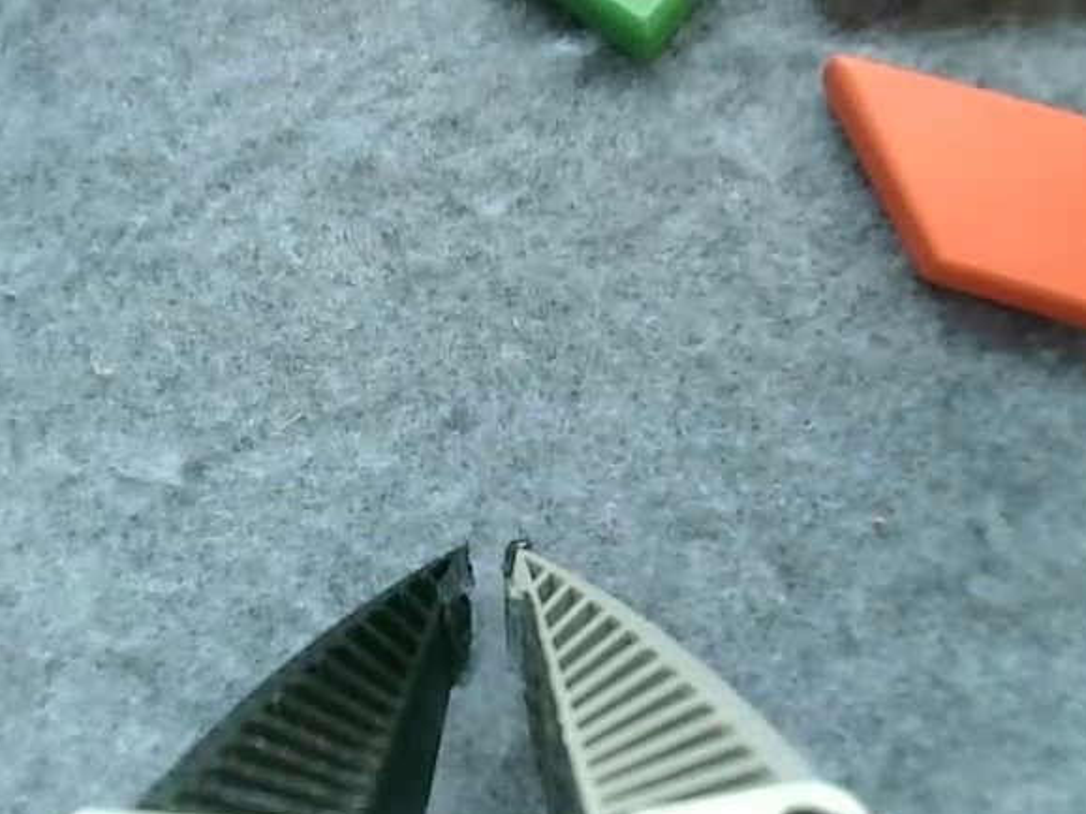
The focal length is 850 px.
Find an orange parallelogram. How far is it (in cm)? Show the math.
Location: (992, 185)
Edges: (946, 284), (996, 93)
Span in pixels = √((996 - 946)² + (284 - 93)²) = 197 px
Actual span ≈ 2.6 cm
Distance = focal length · actual span / span in pixels = 850 · 2.6 / 197 = 11.2 cm
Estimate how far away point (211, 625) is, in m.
0.140
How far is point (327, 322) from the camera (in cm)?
13.9
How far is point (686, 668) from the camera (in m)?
0.097
